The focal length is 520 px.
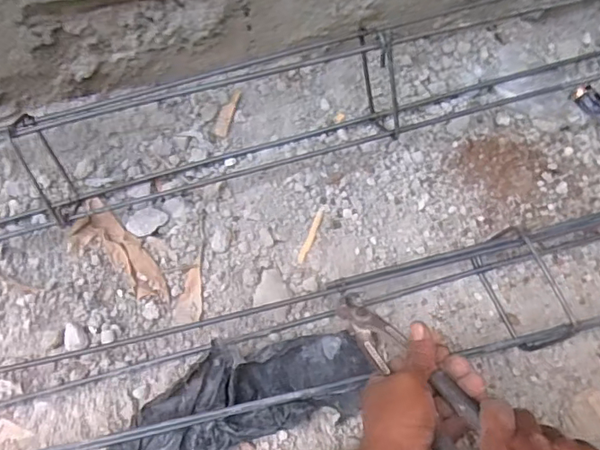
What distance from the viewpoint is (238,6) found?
0.528 meters

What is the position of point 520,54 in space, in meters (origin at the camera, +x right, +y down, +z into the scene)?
(0.267, -0.207, 0.643)

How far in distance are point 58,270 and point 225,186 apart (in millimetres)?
209

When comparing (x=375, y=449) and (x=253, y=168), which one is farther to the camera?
(x=253, y=168)

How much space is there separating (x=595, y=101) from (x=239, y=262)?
1.514 feet

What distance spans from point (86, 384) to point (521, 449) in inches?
16.04

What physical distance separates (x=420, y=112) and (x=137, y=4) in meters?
0.339

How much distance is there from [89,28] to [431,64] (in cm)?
39.2

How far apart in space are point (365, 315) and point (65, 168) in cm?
38.3

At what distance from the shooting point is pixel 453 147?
0.615 meters

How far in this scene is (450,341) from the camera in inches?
21.65

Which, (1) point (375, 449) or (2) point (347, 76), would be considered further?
(2) point (347, 76)

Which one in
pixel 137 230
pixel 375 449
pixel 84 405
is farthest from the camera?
pixel 137 230

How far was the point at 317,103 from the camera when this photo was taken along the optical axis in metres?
0.622

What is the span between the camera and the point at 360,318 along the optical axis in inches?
19.21

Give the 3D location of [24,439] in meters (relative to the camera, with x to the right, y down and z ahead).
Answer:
(-0.275, 0.215, 0.511)

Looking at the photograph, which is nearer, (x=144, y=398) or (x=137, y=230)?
(x=144, y=398)

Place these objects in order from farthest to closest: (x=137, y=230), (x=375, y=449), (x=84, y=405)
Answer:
1. (x=137, y=230)
2. (x=84, y=405)
3. (x=375, y=449)

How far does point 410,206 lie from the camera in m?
0.598

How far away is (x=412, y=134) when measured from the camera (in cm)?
62.5

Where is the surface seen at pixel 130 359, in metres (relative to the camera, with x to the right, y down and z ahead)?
(-0.178, 0.142, 0.542)

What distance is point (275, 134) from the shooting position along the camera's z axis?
61.4cm

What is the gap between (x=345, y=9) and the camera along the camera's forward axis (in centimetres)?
56.5
